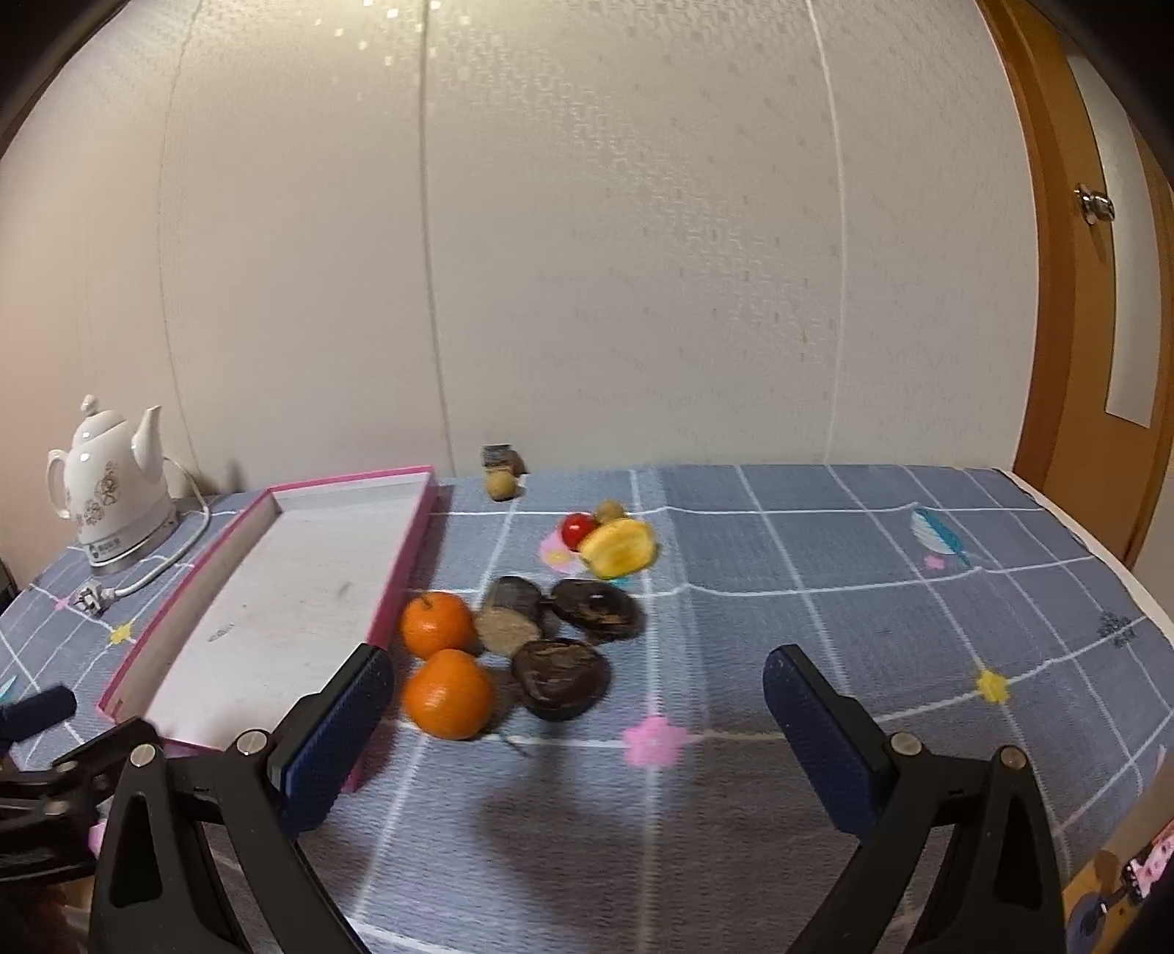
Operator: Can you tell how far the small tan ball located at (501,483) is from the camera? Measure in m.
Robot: About 0.389 metres.
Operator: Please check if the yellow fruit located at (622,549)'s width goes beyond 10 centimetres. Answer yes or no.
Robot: No.
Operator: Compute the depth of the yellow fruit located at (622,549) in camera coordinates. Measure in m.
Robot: About 0.291 metres.
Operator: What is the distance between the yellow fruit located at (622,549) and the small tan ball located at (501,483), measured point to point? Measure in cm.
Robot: About 14.5 centimetres.
